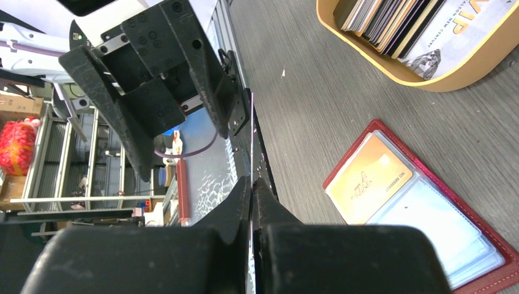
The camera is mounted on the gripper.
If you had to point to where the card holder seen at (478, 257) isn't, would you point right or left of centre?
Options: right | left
left
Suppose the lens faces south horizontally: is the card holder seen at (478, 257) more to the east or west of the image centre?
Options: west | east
west
